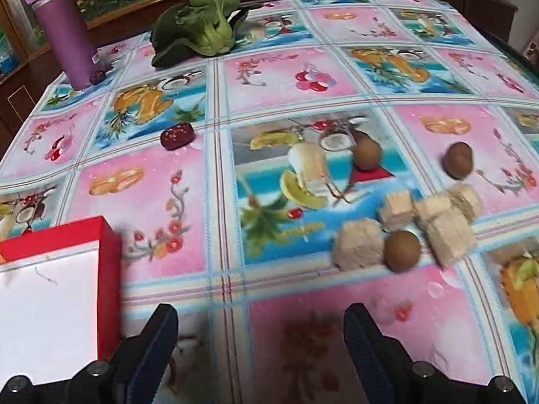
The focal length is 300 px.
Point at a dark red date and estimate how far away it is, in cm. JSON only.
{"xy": [176, 137], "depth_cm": 22.2}
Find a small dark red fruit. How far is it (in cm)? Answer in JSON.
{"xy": [97, 77], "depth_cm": 35.4}
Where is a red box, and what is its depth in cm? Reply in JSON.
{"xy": [13, 327], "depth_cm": 15.2}
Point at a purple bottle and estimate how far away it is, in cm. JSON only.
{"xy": [60, 29], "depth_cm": 27.7}
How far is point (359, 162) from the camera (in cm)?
18.7
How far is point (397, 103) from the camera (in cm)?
23.3
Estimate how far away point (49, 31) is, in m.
0.27
